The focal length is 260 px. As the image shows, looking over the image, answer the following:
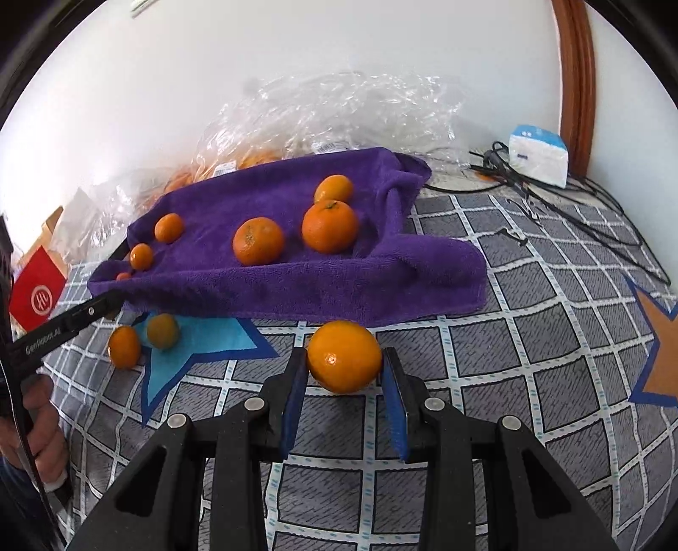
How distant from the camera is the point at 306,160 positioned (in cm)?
28.5

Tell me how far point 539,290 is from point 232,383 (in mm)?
201

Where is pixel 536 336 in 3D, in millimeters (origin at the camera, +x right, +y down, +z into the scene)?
(111, 28, 119)

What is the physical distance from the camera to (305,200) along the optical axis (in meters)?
0.27

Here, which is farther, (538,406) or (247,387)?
(247,387)

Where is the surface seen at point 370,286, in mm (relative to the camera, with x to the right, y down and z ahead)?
(14, -1, 139)

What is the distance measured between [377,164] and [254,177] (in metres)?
0.16

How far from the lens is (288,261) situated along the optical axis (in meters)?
0.20

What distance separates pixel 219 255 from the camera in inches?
8.72

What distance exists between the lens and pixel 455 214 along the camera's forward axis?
0.700 ft

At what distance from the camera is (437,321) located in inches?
5.69

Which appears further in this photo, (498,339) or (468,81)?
(468,81)

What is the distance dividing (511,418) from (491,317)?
0.09 meters

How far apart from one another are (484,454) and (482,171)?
13.06 inches

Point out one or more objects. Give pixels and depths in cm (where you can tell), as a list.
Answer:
- white-blue box (538, 157): 23.8 cm
- tangled black cables (580, 225)

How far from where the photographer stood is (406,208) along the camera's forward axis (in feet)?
0.63

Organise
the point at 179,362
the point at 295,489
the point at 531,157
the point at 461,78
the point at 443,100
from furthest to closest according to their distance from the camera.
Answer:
1. the point at 461,78
2. the point at 443,100
3. the point at 531,157
4. the point at 179,362
5. the point at 295,489

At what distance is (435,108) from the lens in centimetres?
28.5
